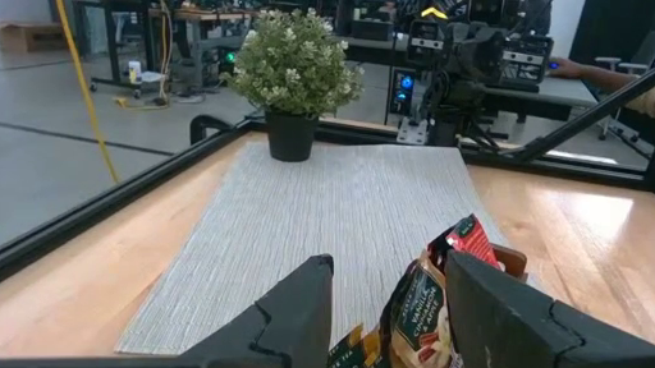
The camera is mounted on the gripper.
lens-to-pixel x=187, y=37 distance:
460 cm.
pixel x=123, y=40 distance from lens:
455 cm.
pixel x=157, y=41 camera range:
437 cm.
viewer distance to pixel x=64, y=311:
32 cm.
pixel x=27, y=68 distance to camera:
497 cm.
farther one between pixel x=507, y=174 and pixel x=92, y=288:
Pixel x=507, y=174.
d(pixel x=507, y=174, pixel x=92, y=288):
60 cm.
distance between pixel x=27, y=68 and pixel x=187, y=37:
201 cm.
